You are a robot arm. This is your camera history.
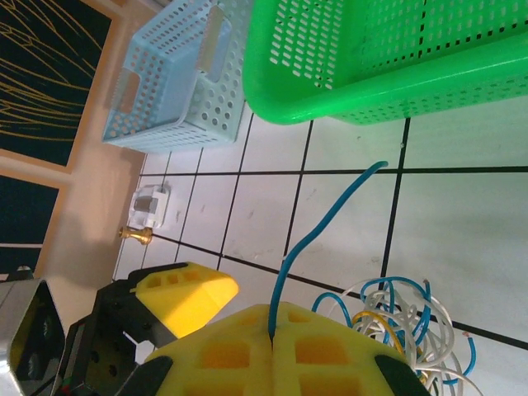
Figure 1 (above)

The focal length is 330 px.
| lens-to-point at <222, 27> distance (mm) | 388 |
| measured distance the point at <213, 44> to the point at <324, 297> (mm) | 295 |
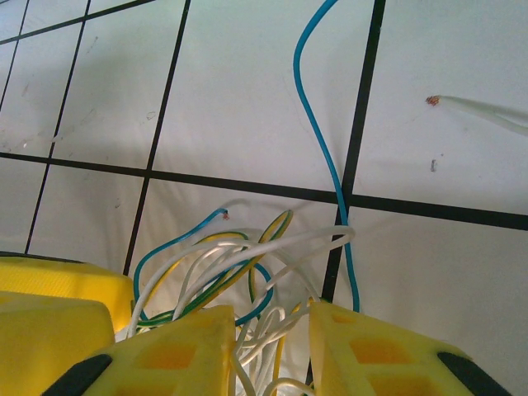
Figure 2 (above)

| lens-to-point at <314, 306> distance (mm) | 86 |
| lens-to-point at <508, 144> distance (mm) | 88 |
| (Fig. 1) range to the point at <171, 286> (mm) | 206 |
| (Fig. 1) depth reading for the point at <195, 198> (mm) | 455 |
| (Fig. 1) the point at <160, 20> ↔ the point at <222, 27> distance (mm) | 192 |
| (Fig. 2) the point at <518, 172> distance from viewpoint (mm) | 86 |
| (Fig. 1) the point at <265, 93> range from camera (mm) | 242 |
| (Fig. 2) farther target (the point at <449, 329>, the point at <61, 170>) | point at <61, 170> |
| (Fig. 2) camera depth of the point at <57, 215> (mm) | 196 |
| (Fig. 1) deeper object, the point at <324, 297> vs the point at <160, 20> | point at <160, 20> |
